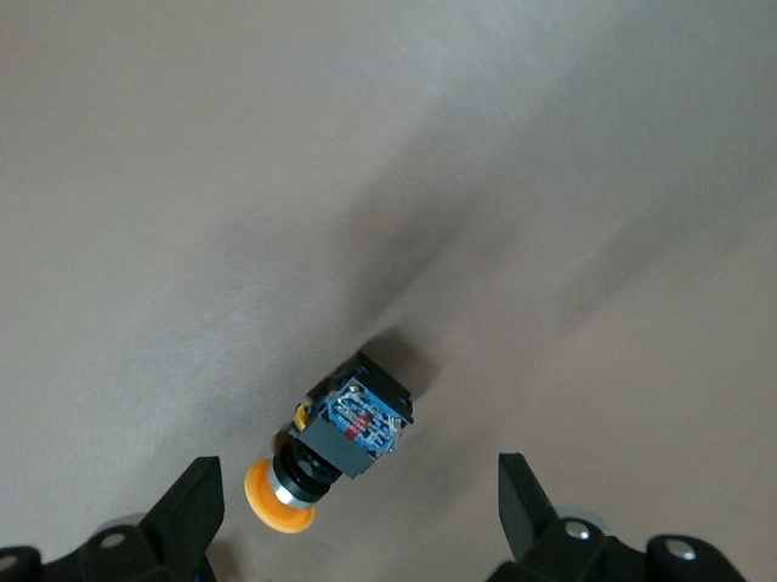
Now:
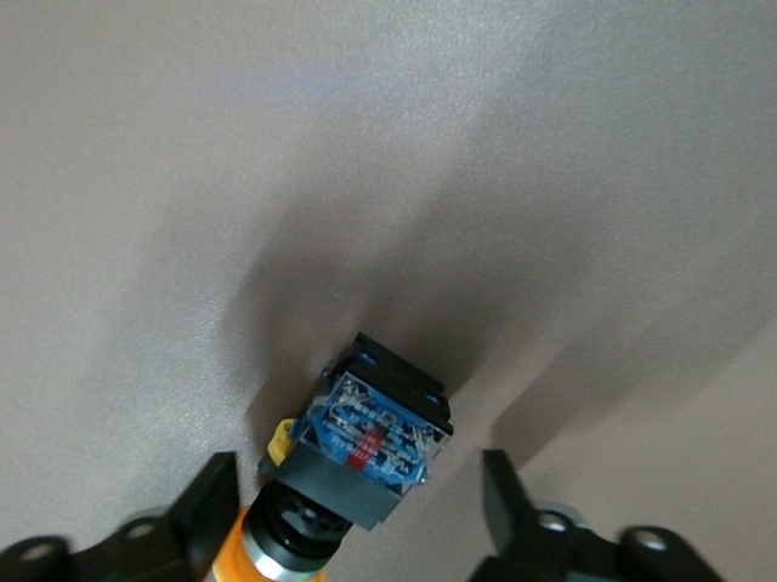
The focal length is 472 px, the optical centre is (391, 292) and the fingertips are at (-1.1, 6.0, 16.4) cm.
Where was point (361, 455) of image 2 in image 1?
[354, 430]
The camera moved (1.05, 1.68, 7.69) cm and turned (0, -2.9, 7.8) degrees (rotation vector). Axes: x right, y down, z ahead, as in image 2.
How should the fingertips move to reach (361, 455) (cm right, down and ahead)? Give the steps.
Match in image 1: (354, 430)
Lens distortion: small
With the camera's turn undone = (354, 430) rotated by (0, 2.9, -7.8) degrees = (397, 432)
Shift in x = 397 - 361 = 36 px
Pixels from centre = 397 - 391 = 6 px
Depth = (focal length · move right - pixels from centre · move ahead) / shift = (472 · 1.05 - 6 · 7.69) / 36 = (495.6 - 46.14) / 36 = 449.46 / 36 = 12.5 cm
Right of the camera = (x - centre x) · depth / focal length = (361 - 391) · 12.5 / 472 = -0.8 cm
Down from the camera = (y - centre y) · depth / focal length = (455 - 292) · 12.5 / 472 = 4.3 cm
From the fingertips = (right, down, depth) - fingertips = (-0.8, 4.3, 12.5) - (-1.1, 6.0, 16.4) = (0.3, -1.7, -3.9) cm
Between the fingers? no
